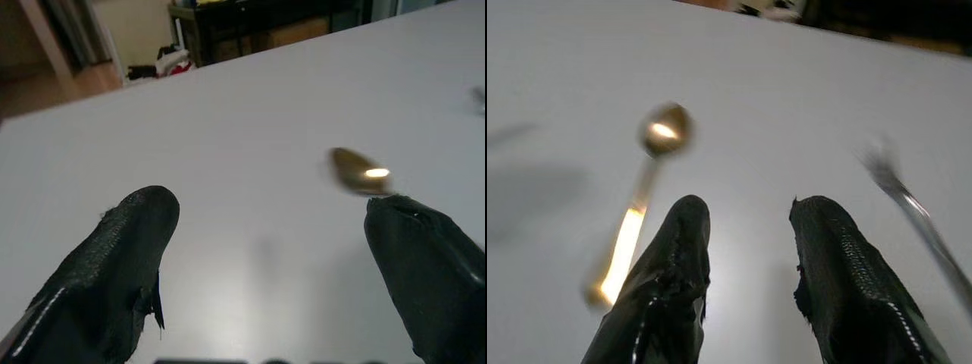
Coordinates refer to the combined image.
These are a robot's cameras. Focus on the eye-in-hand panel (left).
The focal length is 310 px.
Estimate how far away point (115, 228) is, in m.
0.071
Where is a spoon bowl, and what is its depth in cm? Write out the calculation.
Location: (356, 167)
Edge pixels: (329, 159), (393, 191)
Size in the image = sqrt((393 - 329)^2 + (191 - 159)^2) = 72 px
True size: about 5.9 cm
Distance from the camera = focal length * true size / size in the image = 310 * 5.9 / 72 = 25.4 cm
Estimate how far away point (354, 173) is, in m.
0.238
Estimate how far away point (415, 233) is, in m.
0.075
